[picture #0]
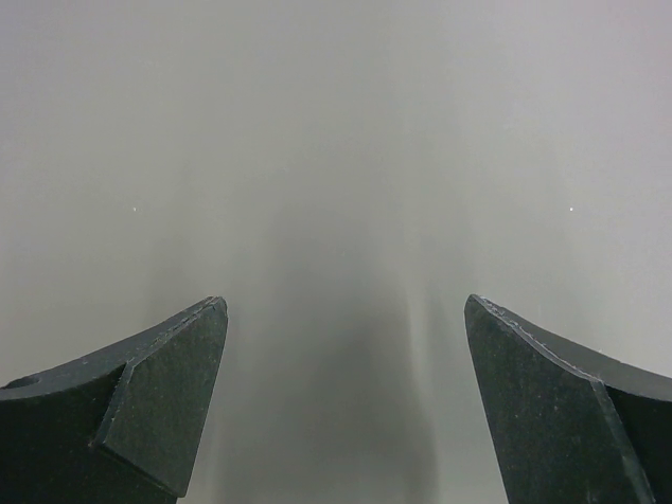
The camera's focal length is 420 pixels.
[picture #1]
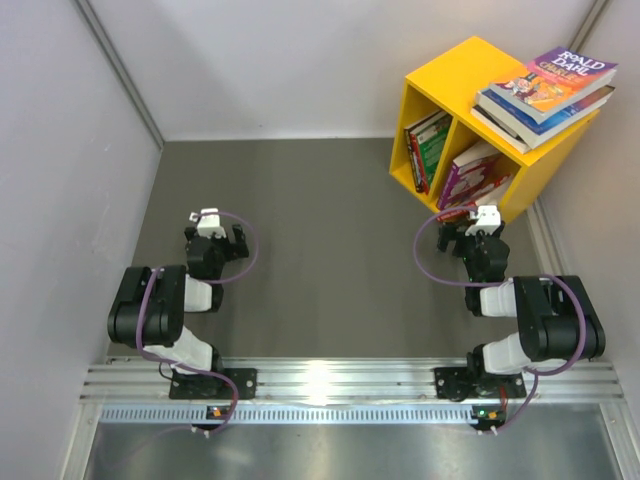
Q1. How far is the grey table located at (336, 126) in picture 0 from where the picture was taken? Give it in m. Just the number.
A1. 0.234

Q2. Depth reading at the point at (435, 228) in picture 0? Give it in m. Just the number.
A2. 0.208

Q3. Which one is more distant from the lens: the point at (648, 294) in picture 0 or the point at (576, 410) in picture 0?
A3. point at (648, 294) in picture 0

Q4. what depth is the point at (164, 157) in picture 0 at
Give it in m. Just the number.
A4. 0.224

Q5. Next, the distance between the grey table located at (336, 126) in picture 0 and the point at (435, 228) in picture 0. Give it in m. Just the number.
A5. 0.081

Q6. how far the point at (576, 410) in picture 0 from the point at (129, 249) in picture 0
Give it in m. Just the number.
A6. 0.195

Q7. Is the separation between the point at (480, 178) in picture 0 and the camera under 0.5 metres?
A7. yes

